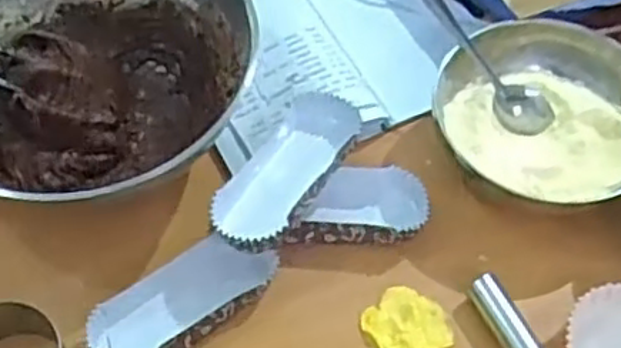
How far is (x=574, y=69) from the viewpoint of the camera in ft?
2.296

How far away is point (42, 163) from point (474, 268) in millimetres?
344

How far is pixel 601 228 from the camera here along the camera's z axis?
65.8 centimetres

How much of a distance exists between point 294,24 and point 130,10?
0.474 feet

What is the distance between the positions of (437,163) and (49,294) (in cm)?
32.0

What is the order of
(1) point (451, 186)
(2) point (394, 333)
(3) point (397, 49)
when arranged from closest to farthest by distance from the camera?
1. (2) point (394, 333)
2. (1) point (451, 186)
3. (3) point (397, 49)

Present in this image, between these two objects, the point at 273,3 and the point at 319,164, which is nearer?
the point at 319,164

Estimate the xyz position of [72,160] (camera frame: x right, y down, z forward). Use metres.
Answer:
(-0.188, -0.011, 0.672)

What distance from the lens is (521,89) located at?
697mm

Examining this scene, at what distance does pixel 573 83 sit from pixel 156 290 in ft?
1.199

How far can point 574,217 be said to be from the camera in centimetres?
66.2

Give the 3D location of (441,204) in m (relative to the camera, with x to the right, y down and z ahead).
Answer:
(0.103, 0.024, 0.677)

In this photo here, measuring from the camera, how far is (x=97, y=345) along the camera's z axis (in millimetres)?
595

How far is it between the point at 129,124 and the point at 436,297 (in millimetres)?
293

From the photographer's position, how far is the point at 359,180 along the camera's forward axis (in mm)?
679

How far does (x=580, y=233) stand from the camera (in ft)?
2.174

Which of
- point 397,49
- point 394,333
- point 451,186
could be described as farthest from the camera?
point 397,49

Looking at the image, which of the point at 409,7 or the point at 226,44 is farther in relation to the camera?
the point at 409,7

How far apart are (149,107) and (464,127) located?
0.264 meters

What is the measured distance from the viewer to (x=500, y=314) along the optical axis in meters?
0.611

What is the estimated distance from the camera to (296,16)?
773 mm

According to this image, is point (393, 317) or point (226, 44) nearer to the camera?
point (393, 317)

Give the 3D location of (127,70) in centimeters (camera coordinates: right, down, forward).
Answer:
(-16.0, -9.1, 75.1)
